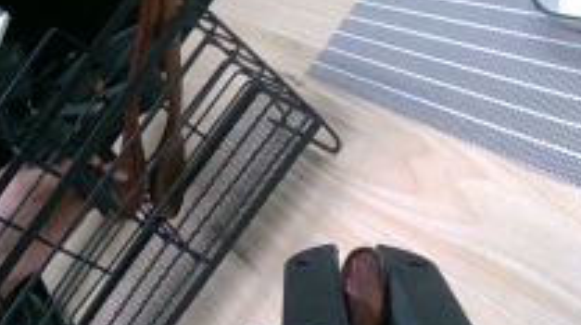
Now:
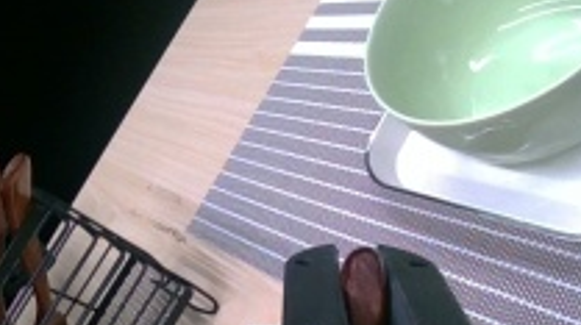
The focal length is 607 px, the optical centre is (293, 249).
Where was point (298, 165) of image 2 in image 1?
[440, 6]
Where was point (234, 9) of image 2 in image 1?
out of view
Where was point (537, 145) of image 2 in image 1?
out of view
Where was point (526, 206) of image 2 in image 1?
out of view
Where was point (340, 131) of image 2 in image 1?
out of view
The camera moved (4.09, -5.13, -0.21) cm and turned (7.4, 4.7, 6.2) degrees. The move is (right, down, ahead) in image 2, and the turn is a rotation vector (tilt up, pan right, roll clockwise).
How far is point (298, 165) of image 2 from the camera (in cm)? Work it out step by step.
Match in image 1: (440, 6)
Lens distortion: small
Corrected for the turn = (440, 6) rotated by (-7.4, -4.7, -6.2) degrees = (362, 85)
Disparity in y = 85 - 165 = -80 px
Pixels from centre = 85 - 249 = -164 px
Depth = (focal length * move down - pixels from centre * move ahead) / disparity = (607 * (-5.13) - (-164) * (-0.21)) / (-80) = (-3113.91 - 34.44) / (-80) = -3148.35 / (-80) = 39.4 cm
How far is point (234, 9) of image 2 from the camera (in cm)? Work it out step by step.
Match in image 1: out of view, so can't triangulate
Estimated depth: about 54.2 cm
